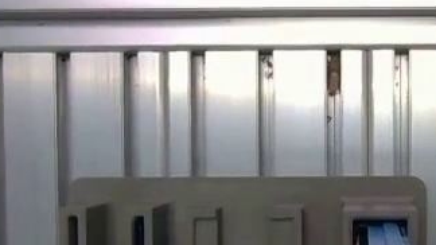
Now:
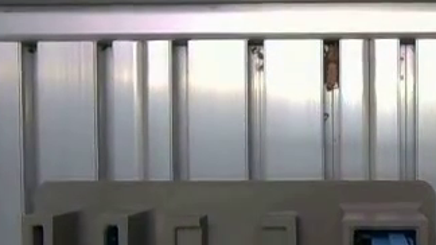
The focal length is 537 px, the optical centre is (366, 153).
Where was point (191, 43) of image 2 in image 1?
[208, 54]
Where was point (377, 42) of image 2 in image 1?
[374, 52]
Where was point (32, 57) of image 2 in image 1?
[65, 65]
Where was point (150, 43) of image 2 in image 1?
[170, 54]
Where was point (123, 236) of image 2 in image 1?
[148, 226]
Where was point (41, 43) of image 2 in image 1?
[73, 54]
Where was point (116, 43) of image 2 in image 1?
[140, 54]
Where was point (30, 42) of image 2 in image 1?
[63, 52]
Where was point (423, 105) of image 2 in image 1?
[415, 109]
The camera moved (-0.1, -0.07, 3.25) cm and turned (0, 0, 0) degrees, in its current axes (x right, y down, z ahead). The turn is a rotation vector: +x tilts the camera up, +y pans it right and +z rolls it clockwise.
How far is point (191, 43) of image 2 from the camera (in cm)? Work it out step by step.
Match in image 1: (208, 54)
Lens distortion: small
Without the rotation = (208, 54) rotated by (0, 0, 0) degrees = (208, 54)
Parallax in x = 208 - 191 = 17 px
Pixels from centre = 208 - 366 = -158 px
Depth = (focal length * move right - pixels from centre * move ahead) / parallax = (537 * (-0.1) - (-158) * 3.25) / 17 = (-53.7 - (-513.5)) / 17 = 459.8 / 17 = 27.0 cm
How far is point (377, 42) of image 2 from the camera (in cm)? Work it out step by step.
Match in image 1: (374, 52)
Lens distortion: small
Without the rotation = (374, 52) rotated by (0, 0, 0) degrees = (374, 52)
Parallax in y = 52 - 42 = 10 px
Pixels from centre = 52 - 153 = -101 px
Depth = (focal length * move down - pixels from centre * move ahead) / parallax = (537 * (-0.07) - (-101) * 3.25) / 10 = (-37.59 - (-328.25)) / 10 = 290.66 / 10 = 29.1 cm
